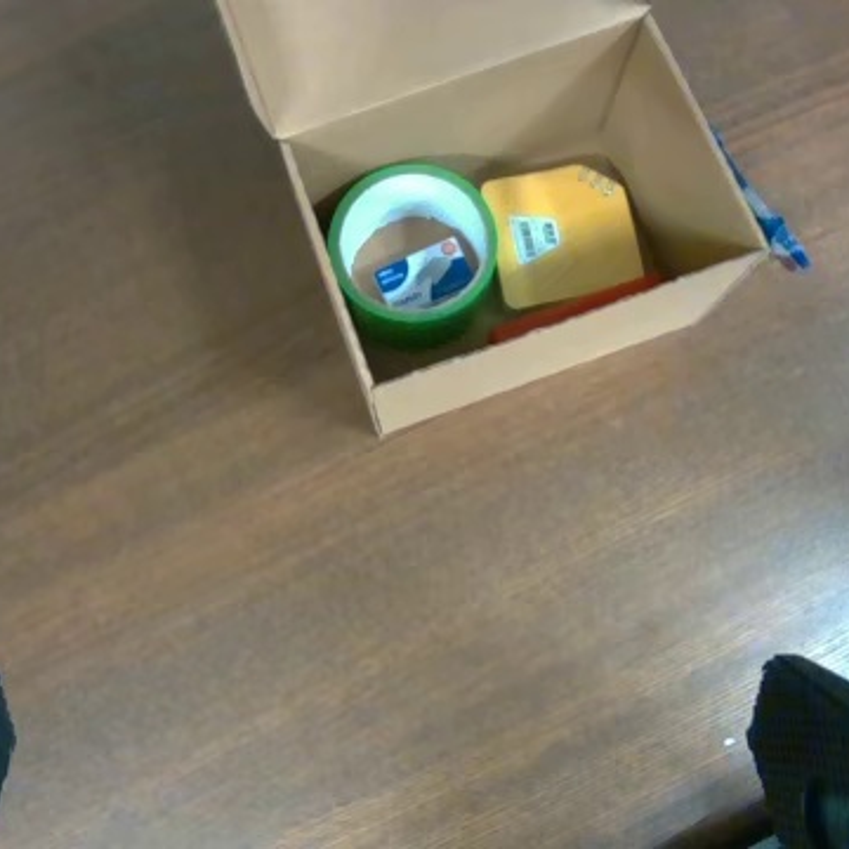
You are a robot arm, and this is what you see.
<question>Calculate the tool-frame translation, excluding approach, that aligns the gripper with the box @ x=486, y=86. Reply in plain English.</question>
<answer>Just 0.047 m right and 0.057 m up.</answer>
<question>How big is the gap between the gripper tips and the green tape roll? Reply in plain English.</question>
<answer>0.367 m, roughly.</answer>
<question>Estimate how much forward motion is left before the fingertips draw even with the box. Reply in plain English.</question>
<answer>Still 0.343 m.</answer>
